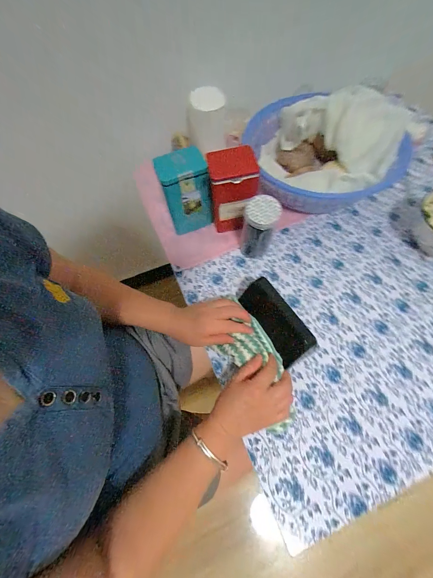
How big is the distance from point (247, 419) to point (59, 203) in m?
0.65

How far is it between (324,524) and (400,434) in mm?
161

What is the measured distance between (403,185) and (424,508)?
112.9cm

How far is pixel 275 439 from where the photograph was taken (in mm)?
356

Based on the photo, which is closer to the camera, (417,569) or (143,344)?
(143,344)

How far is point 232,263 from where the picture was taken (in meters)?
0.49

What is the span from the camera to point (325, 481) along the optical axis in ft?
1.09

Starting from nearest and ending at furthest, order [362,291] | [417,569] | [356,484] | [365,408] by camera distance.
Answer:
[356,484] → [365,408] → [362,291] → [417,569]

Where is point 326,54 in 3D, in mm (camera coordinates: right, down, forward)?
(216, -460, 479)

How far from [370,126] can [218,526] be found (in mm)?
1127

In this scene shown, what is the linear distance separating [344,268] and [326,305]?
0.09 meters

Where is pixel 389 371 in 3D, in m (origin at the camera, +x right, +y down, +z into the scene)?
(0.277, 0.132, 0.389)

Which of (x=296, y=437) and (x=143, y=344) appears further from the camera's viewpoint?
(x=143, y=344)

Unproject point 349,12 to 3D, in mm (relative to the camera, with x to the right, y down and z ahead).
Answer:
(200, -414, 365)

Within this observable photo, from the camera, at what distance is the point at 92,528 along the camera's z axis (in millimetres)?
250

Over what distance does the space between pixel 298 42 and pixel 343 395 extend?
581 mm

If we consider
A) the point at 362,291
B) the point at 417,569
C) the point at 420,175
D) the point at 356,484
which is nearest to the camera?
the point at 356,484

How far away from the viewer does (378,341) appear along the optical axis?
41.0cm

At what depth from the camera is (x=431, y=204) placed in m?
0.45

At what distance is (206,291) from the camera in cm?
47.0

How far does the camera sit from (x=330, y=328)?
0.42m

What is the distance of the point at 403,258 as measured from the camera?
0.47m

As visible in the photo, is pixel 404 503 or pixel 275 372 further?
pixel 404 503
